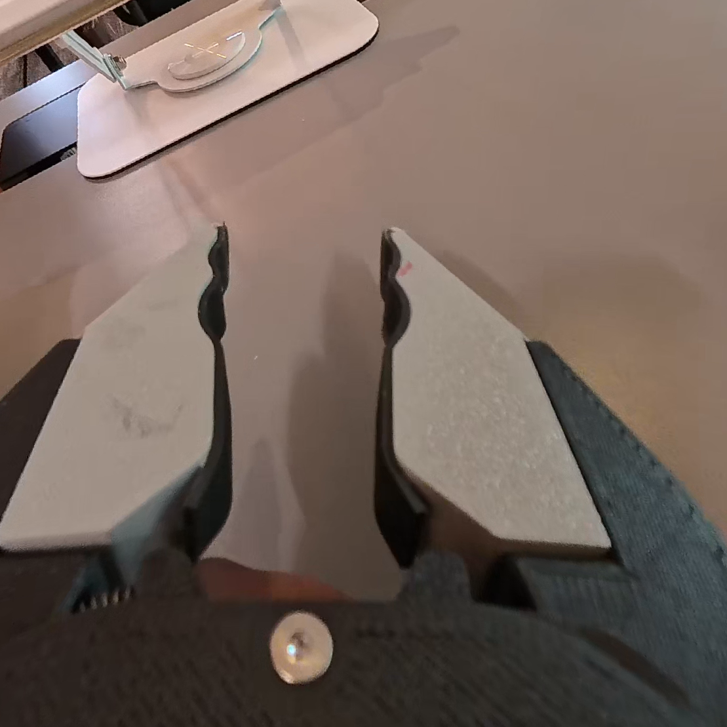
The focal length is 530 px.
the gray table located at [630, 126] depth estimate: 9 inches
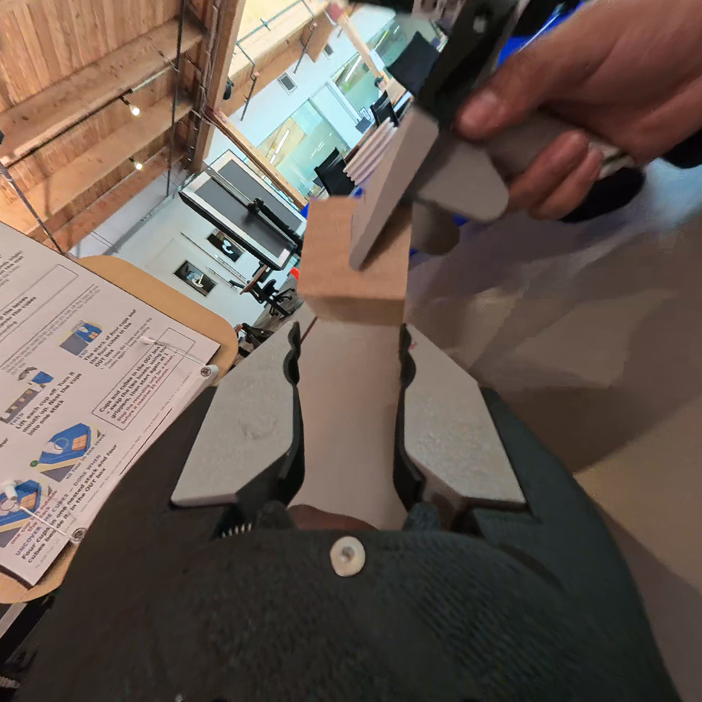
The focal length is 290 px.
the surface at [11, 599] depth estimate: 11 inches
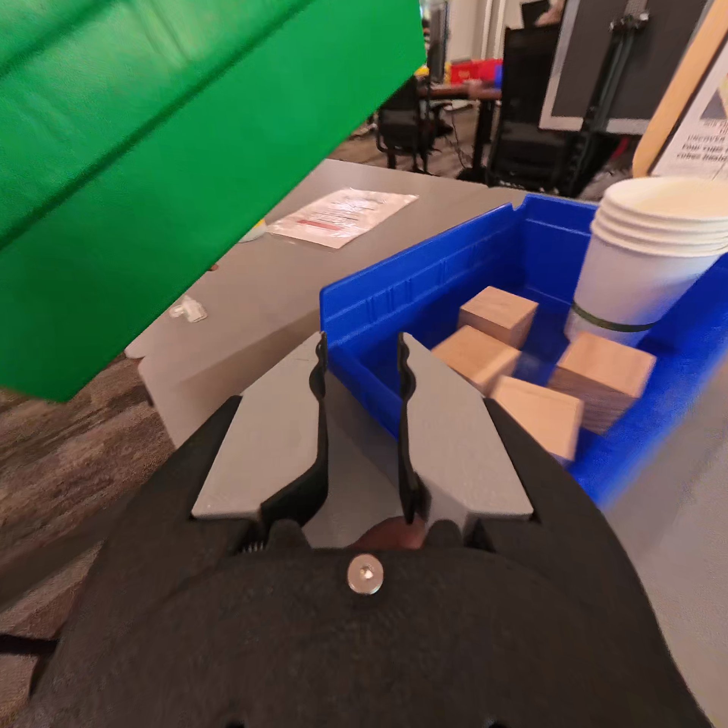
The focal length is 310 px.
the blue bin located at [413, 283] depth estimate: 11 inches
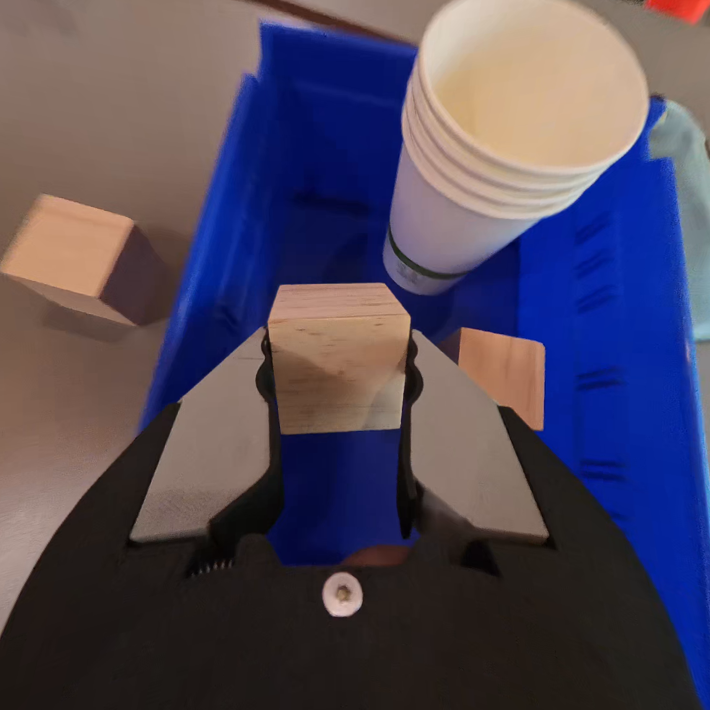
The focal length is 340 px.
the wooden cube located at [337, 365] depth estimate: 5 inches
